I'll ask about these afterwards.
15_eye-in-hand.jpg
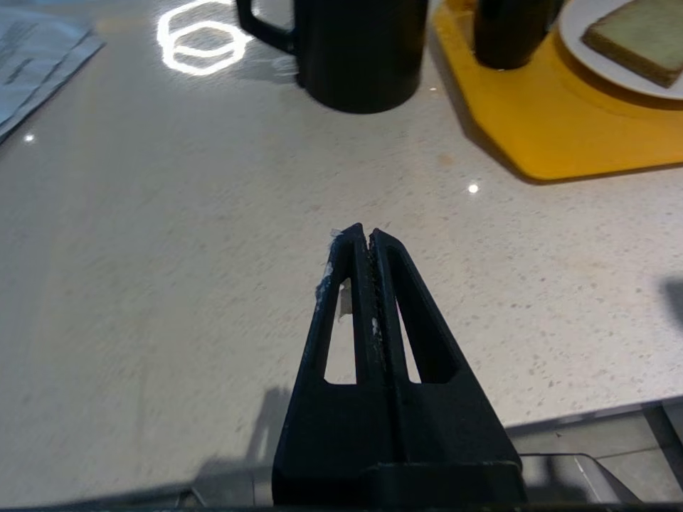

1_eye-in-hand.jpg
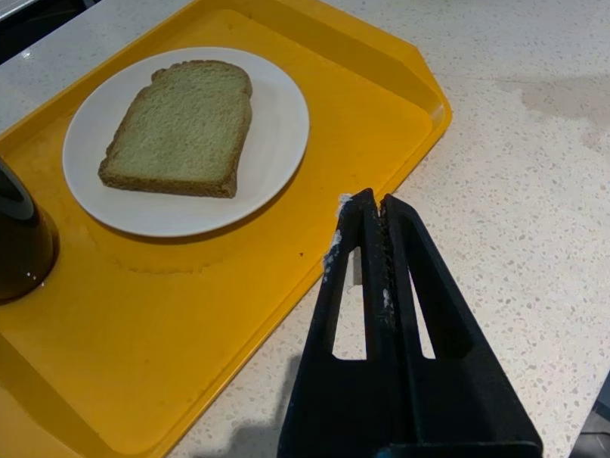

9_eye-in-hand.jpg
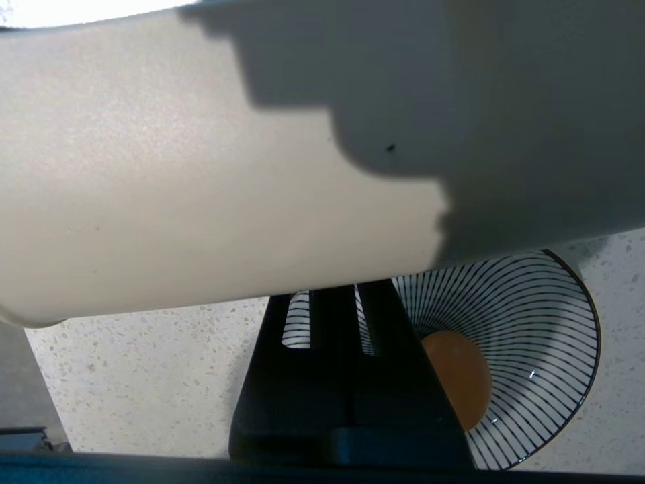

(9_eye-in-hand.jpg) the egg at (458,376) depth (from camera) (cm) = 23.8
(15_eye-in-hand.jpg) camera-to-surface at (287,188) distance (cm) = 43.1
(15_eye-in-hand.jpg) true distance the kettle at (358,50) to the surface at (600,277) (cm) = 28.7
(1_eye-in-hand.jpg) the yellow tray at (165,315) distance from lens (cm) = 35.3
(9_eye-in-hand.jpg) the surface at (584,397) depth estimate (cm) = 27.0
